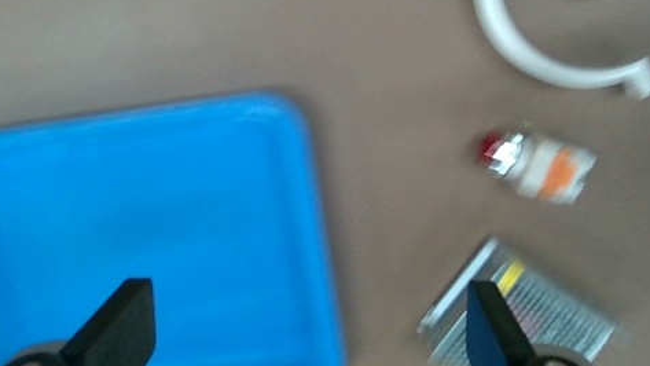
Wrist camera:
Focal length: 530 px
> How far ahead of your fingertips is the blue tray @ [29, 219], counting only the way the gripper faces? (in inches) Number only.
10.9
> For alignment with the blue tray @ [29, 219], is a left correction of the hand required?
Yep.
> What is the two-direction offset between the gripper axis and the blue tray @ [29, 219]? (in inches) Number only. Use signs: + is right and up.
[-10.1, -2.2]
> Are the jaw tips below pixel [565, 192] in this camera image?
Yep.
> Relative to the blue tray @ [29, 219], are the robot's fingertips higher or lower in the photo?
Lower.
